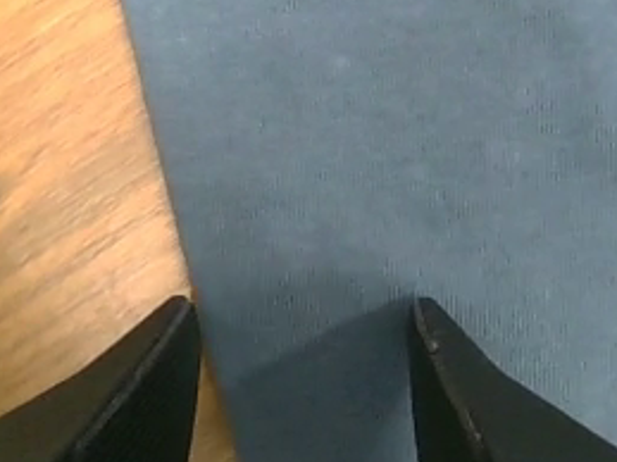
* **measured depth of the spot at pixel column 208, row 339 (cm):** 15.7
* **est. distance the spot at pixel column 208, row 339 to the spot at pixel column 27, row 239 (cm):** 3.4
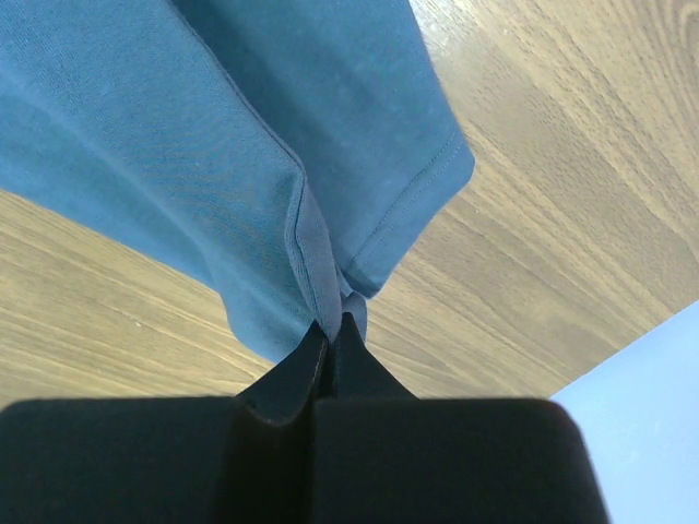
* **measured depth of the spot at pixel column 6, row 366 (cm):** 24.7
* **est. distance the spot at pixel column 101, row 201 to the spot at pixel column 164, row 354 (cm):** 10.4
